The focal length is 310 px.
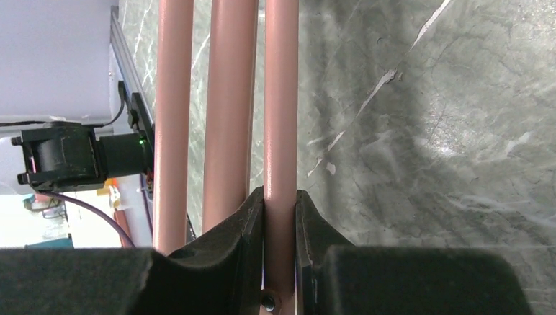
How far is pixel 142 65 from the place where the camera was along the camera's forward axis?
47.6 centimetres

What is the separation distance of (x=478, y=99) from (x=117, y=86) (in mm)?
698

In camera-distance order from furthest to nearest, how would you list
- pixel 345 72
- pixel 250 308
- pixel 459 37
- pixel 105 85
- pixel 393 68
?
1. pixel 105 85
2. pixel 345 72
3. pixel 393 68
4. pixel 459 37
5. pixel 250 308

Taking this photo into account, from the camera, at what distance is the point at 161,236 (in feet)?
0.420

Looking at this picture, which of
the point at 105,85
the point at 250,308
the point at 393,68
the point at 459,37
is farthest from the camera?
the point at 105,85

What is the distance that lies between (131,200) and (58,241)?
2322mm

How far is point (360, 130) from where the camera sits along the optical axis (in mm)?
152

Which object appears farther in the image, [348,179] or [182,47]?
[348,179]

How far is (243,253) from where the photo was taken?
7.6 cm

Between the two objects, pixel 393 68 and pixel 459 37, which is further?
pixel 393 68

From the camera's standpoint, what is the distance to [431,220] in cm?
12.8

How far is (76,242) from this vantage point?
2.443 meters

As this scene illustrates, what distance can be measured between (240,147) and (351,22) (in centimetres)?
7.9

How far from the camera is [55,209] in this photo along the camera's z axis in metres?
2.768

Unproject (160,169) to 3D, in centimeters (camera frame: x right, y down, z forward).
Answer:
(-4.7, 0.5, 12.8)

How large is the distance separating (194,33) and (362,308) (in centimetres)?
31.3

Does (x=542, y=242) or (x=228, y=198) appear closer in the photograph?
(x=542, y=242)

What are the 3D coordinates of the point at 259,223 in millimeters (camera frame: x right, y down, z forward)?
(-6, 22, 105)

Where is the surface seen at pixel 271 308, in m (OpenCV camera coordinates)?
(-0.002, 0.058, 0.119)

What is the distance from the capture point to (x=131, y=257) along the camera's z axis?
3.4cm

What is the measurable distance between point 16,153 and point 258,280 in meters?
0.414

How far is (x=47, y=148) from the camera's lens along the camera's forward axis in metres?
0.391

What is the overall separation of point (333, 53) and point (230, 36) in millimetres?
57
